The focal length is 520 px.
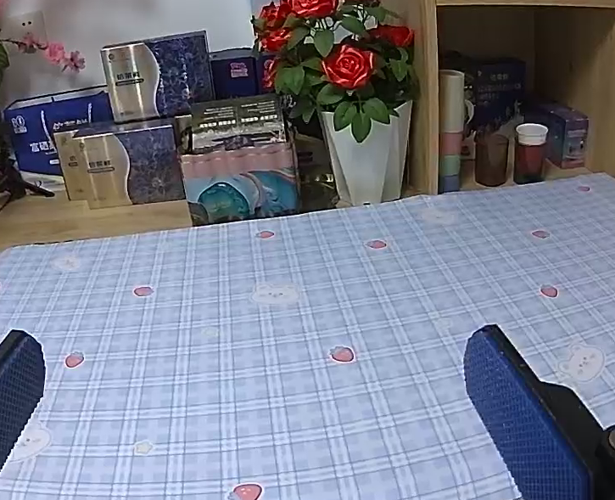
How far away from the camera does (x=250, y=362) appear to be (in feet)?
1.94

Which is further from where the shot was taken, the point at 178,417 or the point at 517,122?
the point at 517,122

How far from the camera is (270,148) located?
2.837 ft

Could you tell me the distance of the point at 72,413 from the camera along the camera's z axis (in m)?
0.51

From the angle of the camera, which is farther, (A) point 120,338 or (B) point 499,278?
(B) point 499,278

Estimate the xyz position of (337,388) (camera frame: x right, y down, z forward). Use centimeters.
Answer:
(3.4, 14.8, 54.7)

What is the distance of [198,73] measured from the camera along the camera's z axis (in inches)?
38.39

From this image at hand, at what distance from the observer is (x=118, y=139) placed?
980mm

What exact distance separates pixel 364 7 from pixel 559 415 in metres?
0.81

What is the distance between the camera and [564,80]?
106.3 centimetres

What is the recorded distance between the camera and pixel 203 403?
53.6 cm

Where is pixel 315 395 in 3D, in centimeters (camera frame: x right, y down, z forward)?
(1.0, 15.4, 54.1)

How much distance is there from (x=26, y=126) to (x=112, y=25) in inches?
12.15

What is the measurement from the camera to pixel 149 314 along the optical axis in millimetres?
679

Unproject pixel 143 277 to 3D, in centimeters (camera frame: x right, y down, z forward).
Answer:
(-24.3, 4.4, 75.7)

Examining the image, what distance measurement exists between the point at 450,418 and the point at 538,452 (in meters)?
0.44

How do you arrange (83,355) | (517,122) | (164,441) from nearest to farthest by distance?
1. (164,441)
2. (83,355)
3. (517,122)

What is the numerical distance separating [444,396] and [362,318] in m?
0.16

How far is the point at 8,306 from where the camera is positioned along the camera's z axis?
0.69 metres

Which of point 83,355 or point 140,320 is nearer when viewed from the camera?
point 83,355

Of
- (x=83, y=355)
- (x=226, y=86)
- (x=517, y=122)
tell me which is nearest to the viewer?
(x=83, y=355)

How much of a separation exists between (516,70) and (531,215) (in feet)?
1.54

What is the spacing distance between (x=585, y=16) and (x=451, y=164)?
1.496 feet
